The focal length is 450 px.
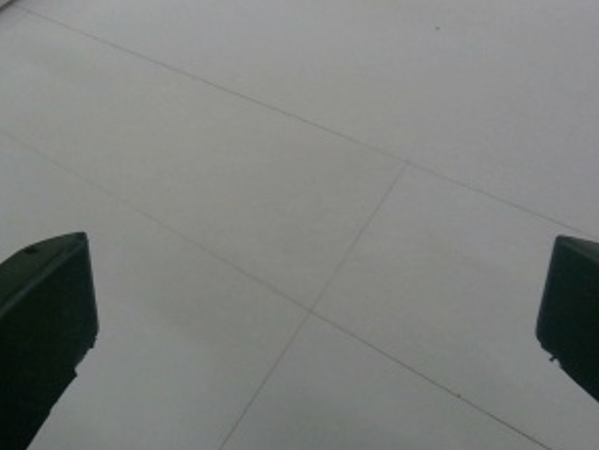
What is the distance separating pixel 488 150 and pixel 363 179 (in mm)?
64

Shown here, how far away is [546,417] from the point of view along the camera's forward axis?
0.547ft

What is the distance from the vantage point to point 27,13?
0.33 m

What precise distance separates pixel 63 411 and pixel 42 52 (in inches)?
9.66

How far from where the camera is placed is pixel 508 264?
0.653ft

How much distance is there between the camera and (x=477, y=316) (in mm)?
188

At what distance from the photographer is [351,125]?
0.25m

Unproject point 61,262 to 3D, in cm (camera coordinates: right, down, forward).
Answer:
(-4.1, 0.6, 7.5)

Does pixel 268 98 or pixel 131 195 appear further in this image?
pixel 268 98

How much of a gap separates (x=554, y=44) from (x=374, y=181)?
0.476 feet

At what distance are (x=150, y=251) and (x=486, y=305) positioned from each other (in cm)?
15.2

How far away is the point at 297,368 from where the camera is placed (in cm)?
18.1

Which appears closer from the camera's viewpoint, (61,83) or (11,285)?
(11,285)

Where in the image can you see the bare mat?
(322,164)

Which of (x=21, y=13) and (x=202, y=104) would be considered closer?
(x=202, y=104)

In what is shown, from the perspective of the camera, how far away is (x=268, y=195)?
22.6 cm

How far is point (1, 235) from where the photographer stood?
0.22 metres

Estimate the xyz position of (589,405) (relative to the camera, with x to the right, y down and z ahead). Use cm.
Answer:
(10.5, 6.5, 16.8)
